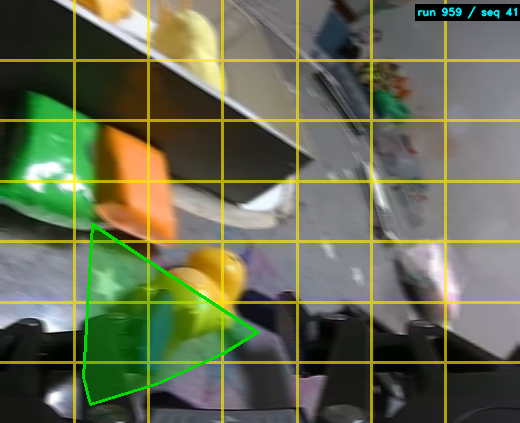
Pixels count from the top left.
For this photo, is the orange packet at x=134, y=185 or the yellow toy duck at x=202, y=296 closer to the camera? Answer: That's the yellow toy duck.
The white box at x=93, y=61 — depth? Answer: I'd estimate 6.7 inches.
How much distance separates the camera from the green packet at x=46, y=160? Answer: I'd say 6.2 inches.
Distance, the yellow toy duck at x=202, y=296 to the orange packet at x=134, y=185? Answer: About 2.7 inches.
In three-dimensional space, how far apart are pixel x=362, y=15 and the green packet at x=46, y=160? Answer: Approximately 122.2 inches.
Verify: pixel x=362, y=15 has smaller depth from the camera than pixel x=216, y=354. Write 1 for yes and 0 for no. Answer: 0
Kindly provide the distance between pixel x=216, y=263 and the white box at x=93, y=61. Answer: roughly 4.5 inches
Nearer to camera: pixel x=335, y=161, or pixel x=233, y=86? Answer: Should be pixel x=233, y=86.
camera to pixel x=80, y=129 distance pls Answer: The camera is 7.2 inches from pixel x=80, y=129.
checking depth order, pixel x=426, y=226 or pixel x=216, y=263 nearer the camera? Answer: I'd say pixel x=216, y=263.
